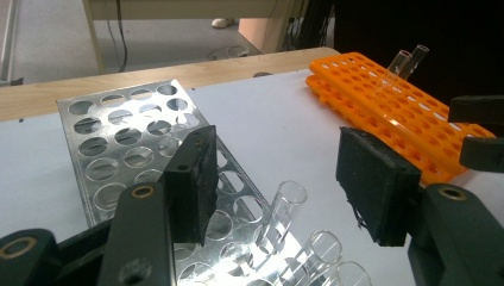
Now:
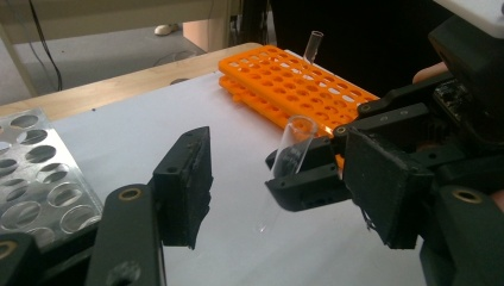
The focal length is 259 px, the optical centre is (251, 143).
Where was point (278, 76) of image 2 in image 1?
[368, 84]
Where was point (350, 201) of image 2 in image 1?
hidden
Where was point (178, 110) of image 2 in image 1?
[267, 101]
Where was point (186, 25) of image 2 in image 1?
[242, 21]
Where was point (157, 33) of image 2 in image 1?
[214, 26]
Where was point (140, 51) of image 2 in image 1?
[197, 41]
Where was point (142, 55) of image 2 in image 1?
[197, 44]
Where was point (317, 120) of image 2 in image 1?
[412, 133]
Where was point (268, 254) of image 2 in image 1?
[359, 250]
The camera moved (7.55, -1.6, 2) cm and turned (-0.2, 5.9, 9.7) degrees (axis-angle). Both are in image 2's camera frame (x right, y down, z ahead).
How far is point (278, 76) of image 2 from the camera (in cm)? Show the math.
In image 1: (368, 84)
Lens distortion: small
Corrected for the turn = (368, 84) rotated by (0.2, -5.9, -9.7) degrees = (326, 69)
Parallax in x = 326 − 278 = 48 px
Pixels from centre = 326 − 251 = 75 px
Depth = (focal length × move right − pixels from centre × move ahead) ÷ parallax = (259 × 7.55 − 75 × 2) ÷ 48 = (1955.45 − 150) ÷ 48 = 1805.45 ÷ 48 = 37.6 cm
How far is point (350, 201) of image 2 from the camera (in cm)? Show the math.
In image 1: hidden, so can't triangulate
Depth ≈ 28.0 cm
